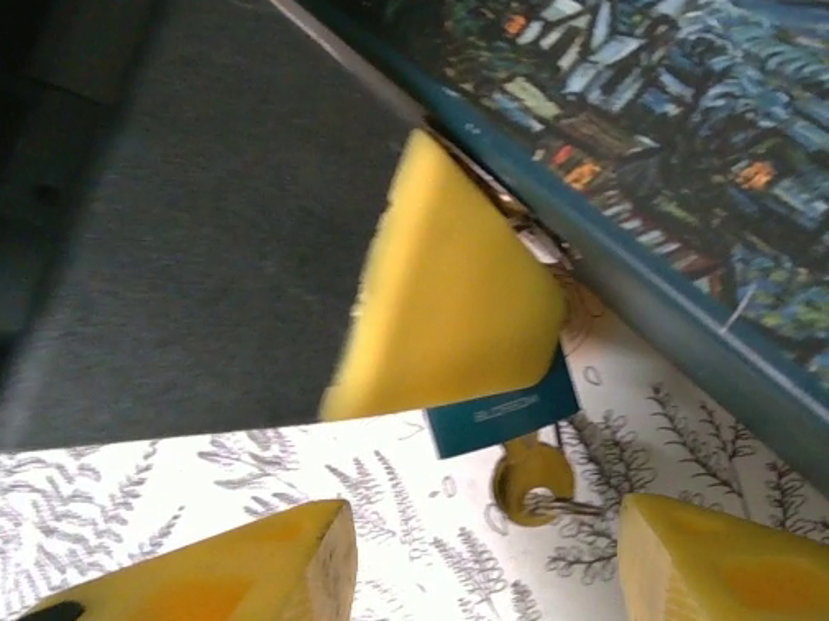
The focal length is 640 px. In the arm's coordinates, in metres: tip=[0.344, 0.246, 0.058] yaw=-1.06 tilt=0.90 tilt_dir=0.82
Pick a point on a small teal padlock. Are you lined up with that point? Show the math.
Small teal padlock: pixel (499, 411)
Spot straight below the gripper: (563, 532)
Offset right in the picture ≈ 0.003 m
Offset up in the picture ≈ 0.017 m
Picture right, in the arm's axes = (cos(yaw), sin(yaw)) = (cos(-1.06), sin(-1.06)) = (0.489, -0.872)
Picture up, in the arm's axes = (-sin(yaw), cos(yaw)) = (0.872, 0.489)
Move = offset right × picture right + offset up × picture up = 0.003 × (0.489, -0.872) + 0.017 × (0.872, 0.489) = (0.016, 0.006) m
New position = tip + move = (0.344, 0.246) + (0.016, 0.006) = (0.360, 0.252) m
Distance to move = √(0.016² + 0.006²) = 0.017 m
Lined up (within 0.02 m)? 0.017 < 0.02, so yes
